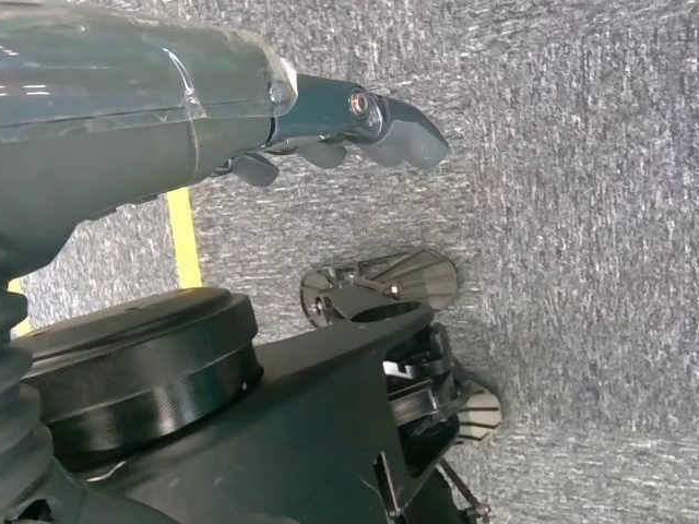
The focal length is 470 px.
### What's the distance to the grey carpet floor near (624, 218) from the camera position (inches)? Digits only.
17.2

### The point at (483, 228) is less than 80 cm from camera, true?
Yes.

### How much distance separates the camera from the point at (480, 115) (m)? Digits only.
0.470

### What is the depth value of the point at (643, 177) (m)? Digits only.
0.429

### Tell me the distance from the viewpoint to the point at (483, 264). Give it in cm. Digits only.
48.0

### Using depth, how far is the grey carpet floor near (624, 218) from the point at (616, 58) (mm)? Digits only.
147

